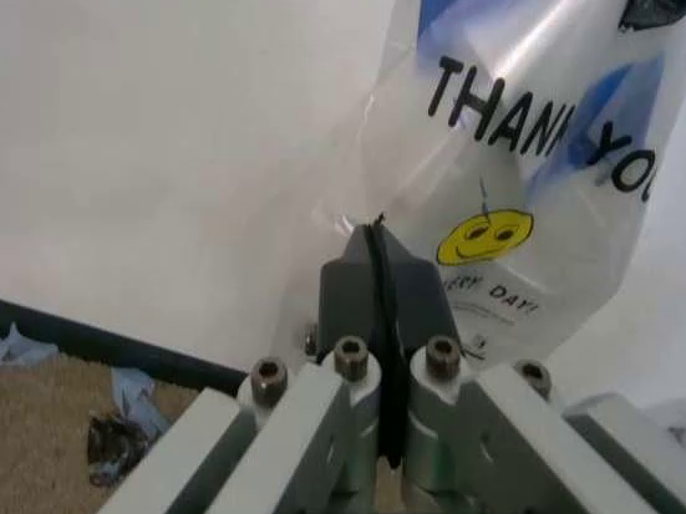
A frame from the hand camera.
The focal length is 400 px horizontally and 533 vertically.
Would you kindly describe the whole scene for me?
A gripper with dark fingertips and pale metal linkages reaches over a white surface, where a clear and white plastic bag with printed lettering lies at the upper right. At the lower left, past a dark edge, there is a tan surface with some crumpled pale blue and dark shiny scraps.
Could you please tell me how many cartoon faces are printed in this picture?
There is one cartoon face printed in the picture.
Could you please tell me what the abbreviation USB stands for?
Universal Serial Bus.
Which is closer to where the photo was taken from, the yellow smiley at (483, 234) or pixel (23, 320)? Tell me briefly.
I'd say the yellow smiley at (483, 234).
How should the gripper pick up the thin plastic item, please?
Pinch a loose fold of the plastic gently between the fingertips and lift slowly so that it doesn't tear or slip.
